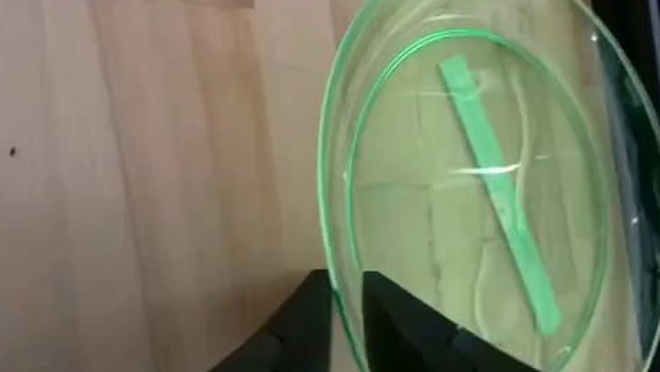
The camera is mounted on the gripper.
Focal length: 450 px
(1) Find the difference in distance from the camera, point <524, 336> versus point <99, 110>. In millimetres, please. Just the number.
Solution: 56
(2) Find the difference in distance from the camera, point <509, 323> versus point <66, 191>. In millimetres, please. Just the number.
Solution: 59
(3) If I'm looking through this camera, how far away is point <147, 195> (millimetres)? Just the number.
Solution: 93
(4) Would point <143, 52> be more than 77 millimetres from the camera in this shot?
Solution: yes
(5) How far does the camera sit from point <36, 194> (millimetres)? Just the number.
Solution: 83
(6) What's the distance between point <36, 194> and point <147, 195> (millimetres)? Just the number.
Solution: 20
